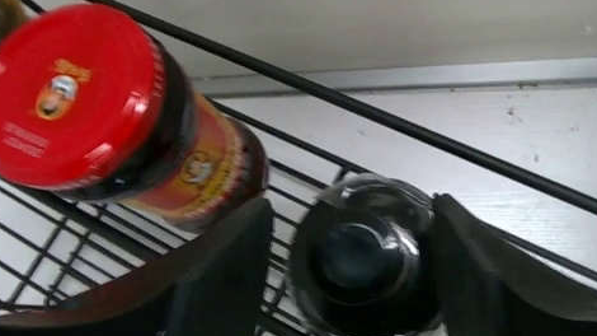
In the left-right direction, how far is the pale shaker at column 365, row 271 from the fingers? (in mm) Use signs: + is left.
-4
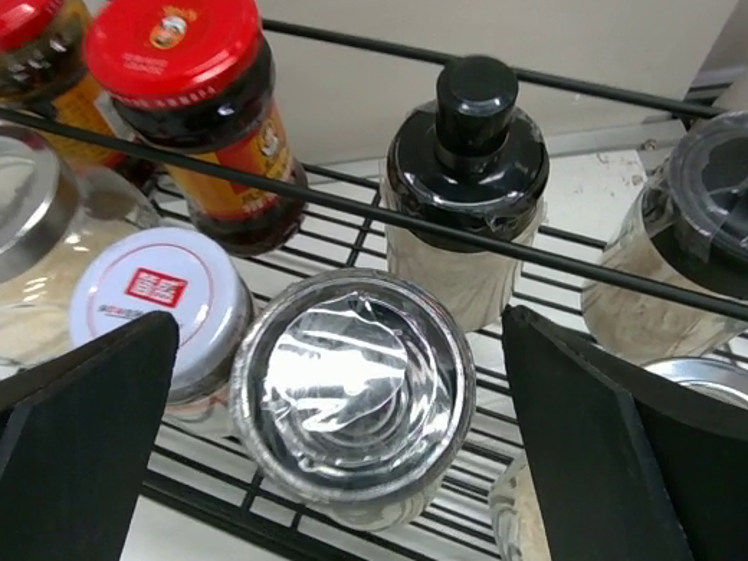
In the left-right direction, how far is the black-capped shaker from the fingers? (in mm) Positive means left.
-43
